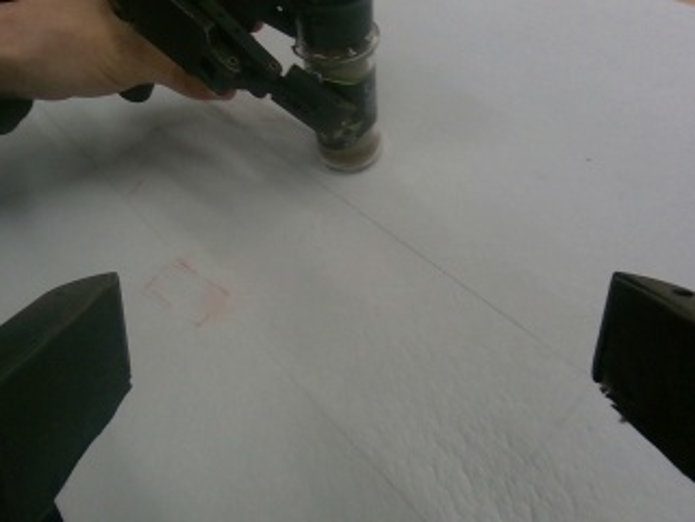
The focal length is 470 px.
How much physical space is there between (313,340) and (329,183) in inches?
4.06

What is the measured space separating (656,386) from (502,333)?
0.143 m

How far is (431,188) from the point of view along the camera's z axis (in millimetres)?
277

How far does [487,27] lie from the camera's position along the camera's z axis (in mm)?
363

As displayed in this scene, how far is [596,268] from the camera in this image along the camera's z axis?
0.783 feet

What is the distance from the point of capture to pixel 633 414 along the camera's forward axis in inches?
3.40

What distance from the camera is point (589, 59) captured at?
0.331 m

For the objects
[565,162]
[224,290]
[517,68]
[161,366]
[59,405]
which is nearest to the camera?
[59,405]

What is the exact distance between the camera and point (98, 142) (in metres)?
0.326

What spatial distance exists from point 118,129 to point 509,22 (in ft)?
0.992

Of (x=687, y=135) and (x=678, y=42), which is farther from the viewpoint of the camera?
(x=678, y=42)

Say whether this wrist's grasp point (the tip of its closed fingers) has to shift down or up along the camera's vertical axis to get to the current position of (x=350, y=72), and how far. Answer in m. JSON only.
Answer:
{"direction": "up", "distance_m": 0.099}

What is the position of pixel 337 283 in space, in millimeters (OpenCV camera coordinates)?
(-5, 12, 244)

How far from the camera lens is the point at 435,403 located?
0.676ft

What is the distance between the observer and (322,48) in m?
0.223

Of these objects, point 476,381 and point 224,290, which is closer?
point 476,381

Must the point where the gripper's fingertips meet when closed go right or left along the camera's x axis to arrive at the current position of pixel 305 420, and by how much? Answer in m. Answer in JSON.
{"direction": "left", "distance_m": 0.020}

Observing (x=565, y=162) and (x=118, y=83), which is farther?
(x=565, y=162)

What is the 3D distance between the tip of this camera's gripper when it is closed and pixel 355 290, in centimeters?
12.9

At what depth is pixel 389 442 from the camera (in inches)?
7.80

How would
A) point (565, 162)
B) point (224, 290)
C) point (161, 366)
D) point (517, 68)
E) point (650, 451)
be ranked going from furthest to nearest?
point (517, 68) > point (565, 162) > point (224, 290) > point (161, 366) > point (650, 451)

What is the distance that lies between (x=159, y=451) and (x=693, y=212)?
0.287 m

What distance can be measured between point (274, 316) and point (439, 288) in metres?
0.084

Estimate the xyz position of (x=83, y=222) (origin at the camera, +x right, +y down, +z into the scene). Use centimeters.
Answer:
(-16.5, -2.4, 28.3)

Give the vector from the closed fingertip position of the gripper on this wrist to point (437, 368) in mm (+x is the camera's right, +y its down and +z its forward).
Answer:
(39, 42, 102)

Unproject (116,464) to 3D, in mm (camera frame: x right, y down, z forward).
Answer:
(-102, 89, 200)
